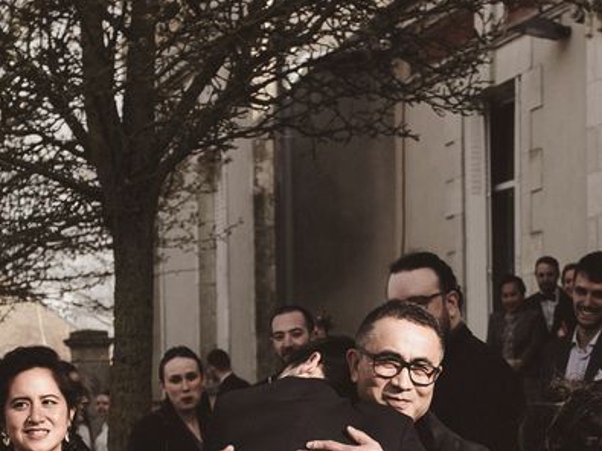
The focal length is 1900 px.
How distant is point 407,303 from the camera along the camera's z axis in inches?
202

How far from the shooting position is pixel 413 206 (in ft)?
77.8

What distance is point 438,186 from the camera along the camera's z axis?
22.3 m

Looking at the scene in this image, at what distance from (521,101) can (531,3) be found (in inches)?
248

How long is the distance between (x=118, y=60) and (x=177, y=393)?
13.3 ft

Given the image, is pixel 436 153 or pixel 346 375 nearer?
pixel 346 375

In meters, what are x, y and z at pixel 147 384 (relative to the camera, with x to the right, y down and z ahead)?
(-1.02, 1.06, 12.67)

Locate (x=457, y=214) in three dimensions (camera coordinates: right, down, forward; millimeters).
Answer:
(1732, -126, 21028)

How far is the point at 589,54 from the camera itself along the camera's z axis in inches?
658

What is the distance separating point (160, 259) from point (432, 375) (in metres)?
16.9

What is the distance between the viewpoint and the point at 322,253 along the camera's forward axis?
25.5m

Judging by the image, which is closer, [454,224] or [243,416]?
[243,416]

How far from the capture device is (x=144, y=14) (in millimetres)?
11597

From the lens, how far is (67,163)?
13.2 m

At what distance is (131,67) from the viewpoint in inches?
453

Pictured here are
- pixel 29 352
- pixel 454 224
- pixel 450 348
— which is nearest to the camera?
pixel 29 352

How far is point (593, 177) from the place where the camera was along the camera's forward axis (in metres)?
16.4

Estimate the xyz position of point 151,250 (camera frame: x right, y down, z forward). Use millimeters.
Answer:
(-1009, 170, 12873)

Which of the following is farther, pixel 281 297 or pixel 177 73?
pixel 281 297

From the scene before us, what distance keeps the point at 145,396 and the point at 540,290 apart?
196 inches

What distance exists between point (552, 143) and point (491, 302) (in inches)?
112

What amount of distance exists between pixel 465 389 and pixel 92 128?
5.23 meters

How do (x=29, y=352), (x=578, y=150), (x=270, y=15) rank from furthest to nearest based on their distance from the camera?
(x=578, y=150)
(x=270, y=15)
(x=29, y=352)
